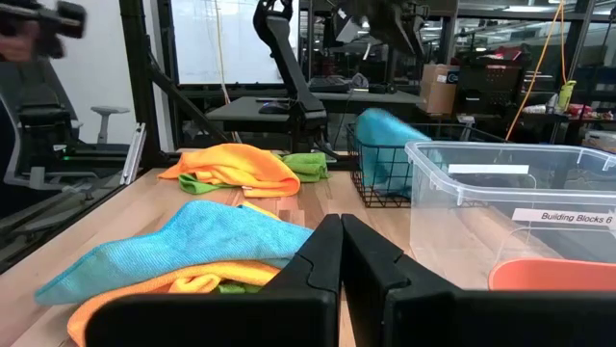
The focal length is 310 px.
In three-dimensional space, how far apart are the point at 238,22 and the point at 154,186?
A. 275.5 cm
B. 132.9 cm
Answer:
A
In three-dimensional space, how far apart are the point at 257,117 and the point at 475,245?
A. 96.9 cm
B. 45.5 cm
C. 21.3 cm
D. 206.7 cm
Answer:
A
In three-dimensional space, how far apart are the point at 104,268 and the point at 285,185?
A. 20.2 cm
B. 72.0 cm
C. 38.1 cm
D. 10.7 cm
Answer:
C
